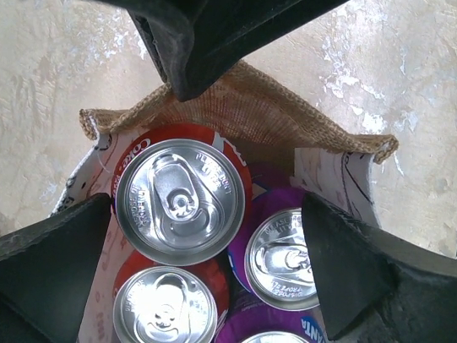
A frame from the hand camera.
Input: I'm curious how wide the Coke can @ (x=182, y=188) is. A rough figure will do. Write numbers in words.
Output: fifty-eight millimetres
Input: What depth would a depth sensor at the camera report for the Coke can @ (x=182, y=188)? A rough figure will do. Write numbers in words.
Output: one hundred thirty-six millimetres
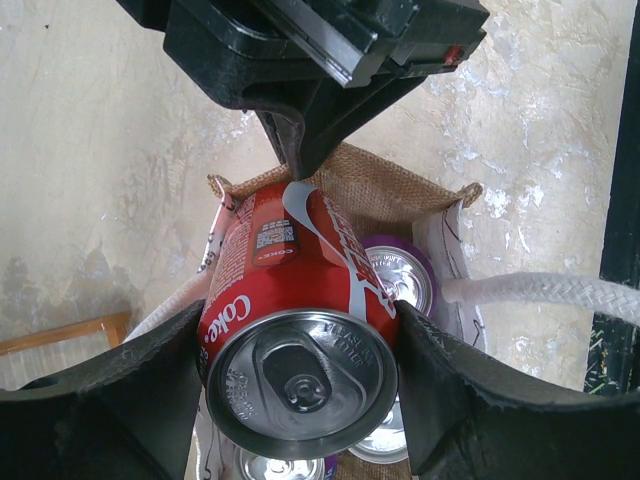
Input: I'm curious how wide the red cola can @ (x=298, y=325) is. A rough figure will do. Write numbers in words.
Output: fifty-eight millimetres
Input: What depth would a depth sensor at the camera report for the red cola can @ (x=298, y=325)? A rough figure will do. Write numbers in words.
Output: one hundred two millimetres
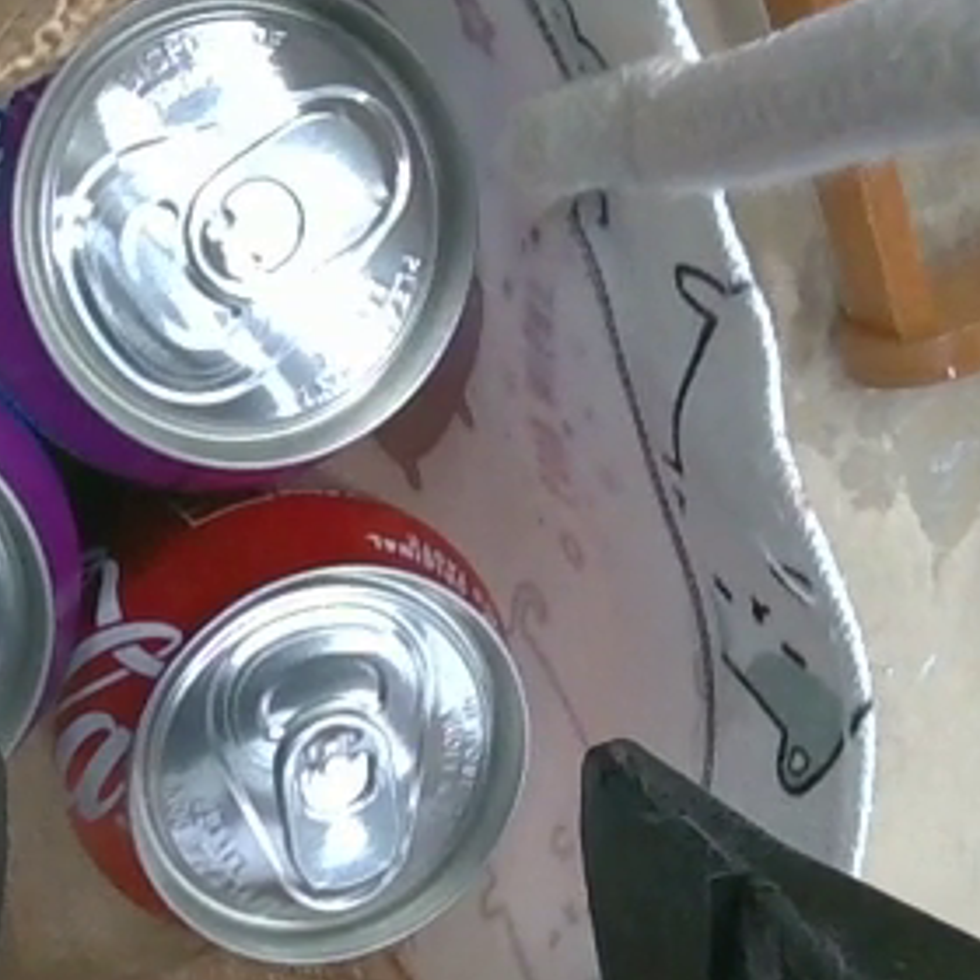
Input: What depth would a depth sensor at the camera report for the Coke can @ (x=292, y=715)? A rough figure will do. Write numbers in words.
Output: one hundred seventy-one millimetres
